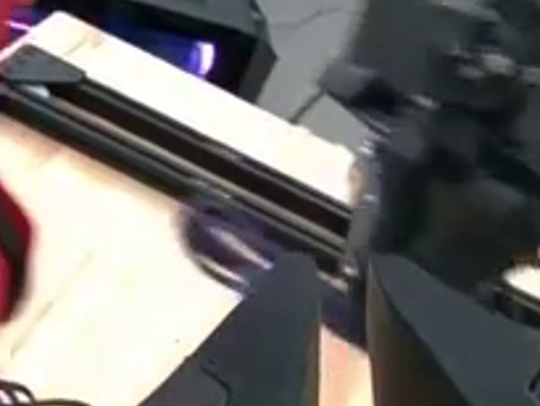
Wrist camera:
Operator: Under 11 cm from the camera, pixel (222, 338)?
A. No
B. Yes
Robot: B. Yes
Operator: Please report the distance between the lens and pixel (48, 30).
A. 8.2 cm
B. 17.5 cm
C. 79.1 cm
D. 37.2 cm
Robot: C. 79.1 cm
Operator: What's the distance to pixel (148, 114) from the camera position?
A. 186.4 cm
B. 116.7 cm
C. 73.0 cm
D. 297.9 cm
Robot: C. 73.0 cm
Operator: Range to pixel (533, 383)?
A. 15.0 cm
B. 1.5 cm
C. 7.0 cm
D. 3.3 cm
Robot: C. 7.0 cm
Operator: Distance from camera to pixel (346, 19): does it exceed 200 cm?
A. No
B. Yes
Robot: B. Yes
